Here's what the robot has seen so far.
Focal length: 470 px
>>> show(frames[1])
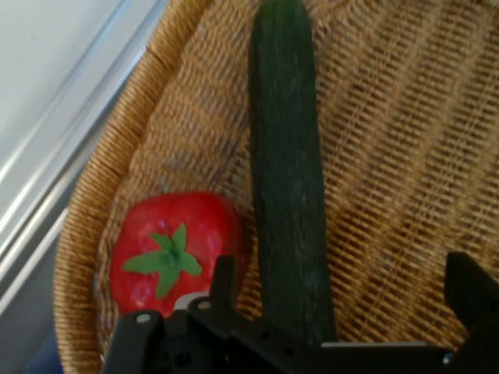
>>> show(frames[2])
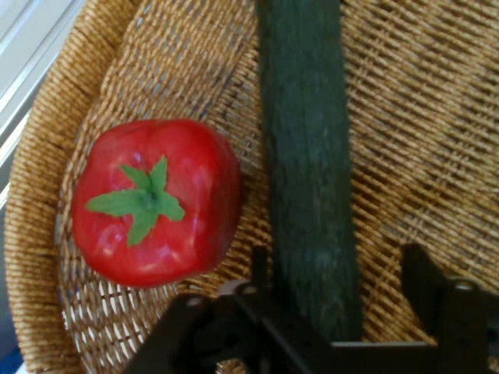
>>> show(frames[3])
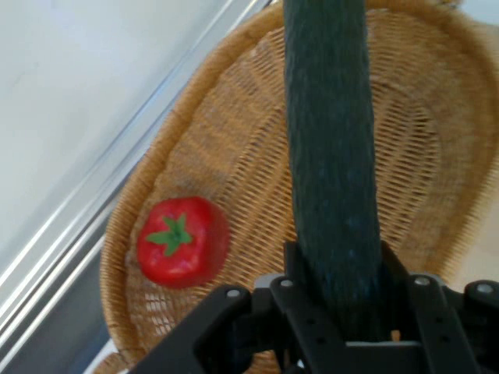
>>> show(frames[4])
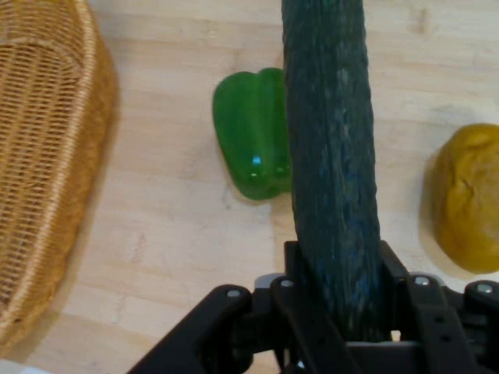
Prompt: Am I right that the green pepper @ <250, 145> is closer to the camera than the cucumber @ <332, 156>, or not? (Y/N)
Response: N

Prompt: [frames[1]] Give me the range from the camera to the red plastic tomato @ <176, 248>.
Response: It's about 234 millimeters away.

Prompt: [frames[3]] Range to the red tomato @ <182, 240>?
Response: 373 millimeters, roughly.

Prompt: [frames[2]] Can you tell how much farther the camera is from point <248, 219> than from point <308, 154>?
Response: Roughly 60 millimeters farther from the camera.

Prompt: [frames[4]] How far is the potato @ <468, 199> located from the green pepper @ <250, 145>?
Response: Estimated: 134 millimeters.

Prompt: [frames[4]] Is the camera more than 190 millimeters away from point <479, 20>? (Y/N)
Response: Y

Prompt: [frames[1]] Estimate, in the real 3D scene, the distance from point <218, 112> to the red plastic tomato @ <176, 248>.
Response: It comes to 100 millimeters.

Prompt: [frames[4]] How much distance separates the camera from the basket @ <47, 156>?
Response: Estimated at 400 millimeters.

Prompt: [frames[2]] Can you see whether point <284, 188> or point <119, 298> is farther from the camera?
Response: Point <119, 298> is the more distant one.

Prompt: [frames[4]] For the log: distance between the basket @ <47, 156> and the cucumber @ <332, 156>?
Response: 319 millimeters

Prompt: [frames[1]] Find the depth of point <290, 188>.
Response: It's roughly 242 millimeters from the lens.

